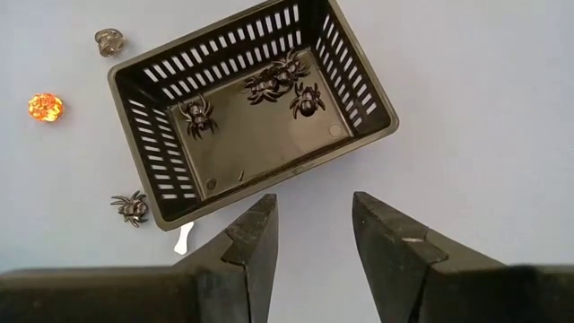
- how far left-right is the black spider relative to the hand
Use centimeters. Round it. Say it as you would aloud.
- left by thirteen centimetres
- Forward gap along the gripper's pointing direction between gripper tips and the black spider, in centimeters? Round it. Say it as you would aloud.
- ten centimetres
